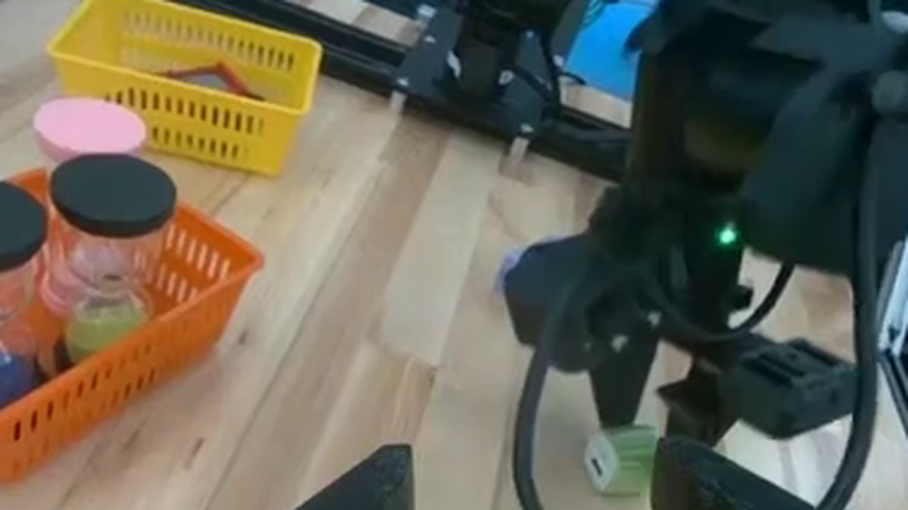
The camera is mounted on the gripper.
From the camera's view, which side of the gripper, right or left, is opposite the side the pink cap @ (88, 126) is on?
right
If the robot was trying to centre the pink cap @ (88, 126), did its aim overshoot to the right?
yes
